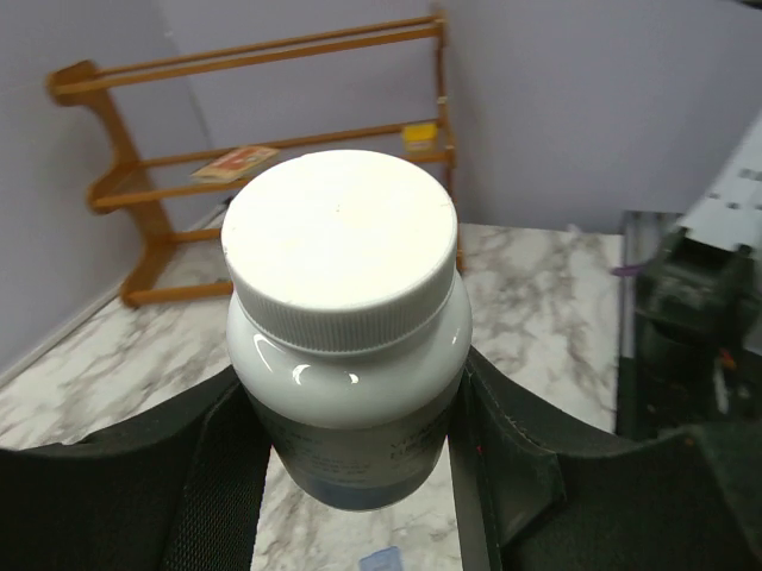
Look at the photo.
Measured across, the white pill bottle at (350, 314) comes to 5 centimetres.
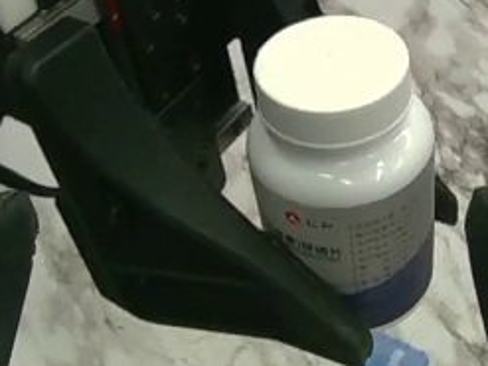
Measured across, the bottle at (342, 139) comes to 5 centimetres.
